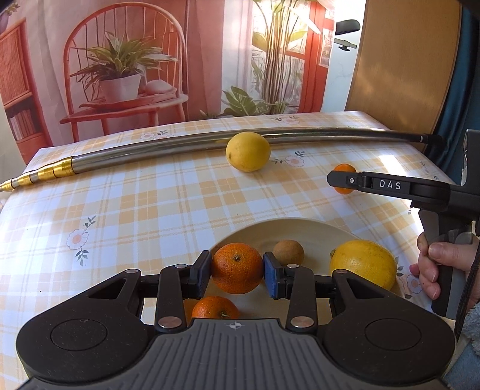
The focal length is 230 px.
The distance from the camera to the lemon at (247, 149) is two hundred eighty millimetres.
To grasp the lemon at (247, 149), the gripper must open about fifty-nine millimetres.
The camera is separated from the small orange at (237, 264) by one hundred twenty-nine millimetres.
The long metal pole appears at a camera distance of two hundred eighty-three millimetres.
